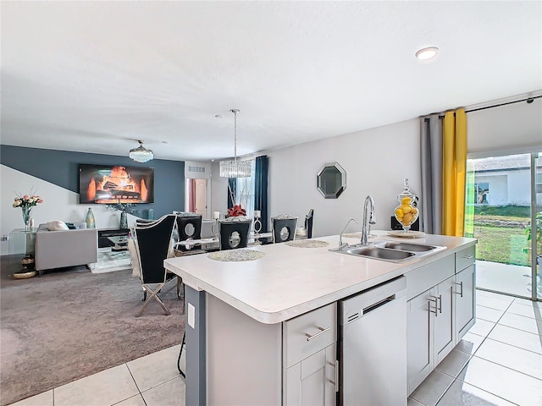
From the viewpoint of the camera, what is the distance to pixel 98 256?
223 inches

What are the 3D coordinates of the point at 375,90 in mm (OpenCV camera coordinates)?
(1195, -1282, 3016)

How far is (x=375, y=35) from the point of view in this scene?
1976mm

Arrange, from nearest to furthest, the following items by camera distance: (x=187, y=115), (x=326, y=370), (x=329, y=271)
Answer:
(x=326, y=370), (x=329, y=271), (x=187, y=115)

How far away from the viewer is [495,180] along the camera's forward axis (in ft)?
11.6

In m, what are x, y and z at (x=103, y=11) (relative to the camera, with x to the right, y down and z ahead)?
(-1.08, -1.24, 1.71)

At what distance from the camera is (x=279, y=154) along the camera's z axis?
21.0 feet

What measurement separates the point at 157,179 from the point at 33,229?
139 inches

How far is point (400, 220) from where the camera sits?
253 cm

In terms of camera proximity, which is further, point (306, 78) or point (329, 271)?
point (306, 78)

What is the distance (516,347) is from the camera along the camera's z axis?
7.37 ft

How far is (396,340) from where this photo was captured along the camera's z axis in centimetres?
135

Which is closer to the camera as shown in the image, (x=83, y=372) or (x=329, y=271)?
(x=329, y=271)

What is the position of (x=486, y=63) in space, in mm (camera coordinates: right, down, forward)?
(1980, -1280, 2426)

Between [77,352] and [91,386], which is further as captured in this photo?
[77,352]

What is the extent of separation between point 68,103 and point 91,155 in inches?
170

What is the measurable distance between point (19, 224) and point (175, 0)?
729 centimetres

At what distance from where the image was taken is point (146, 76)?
263cm

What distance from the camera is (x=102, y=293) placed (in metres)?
3.56

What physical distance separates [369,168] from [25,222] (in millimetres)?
6159

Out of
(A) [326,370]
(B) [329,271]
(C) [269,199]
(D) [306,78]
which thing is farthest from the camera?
(C) [269,199]

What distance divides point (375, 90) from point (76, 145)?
6276 mm

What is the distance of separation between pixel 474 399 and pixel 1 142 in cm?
858
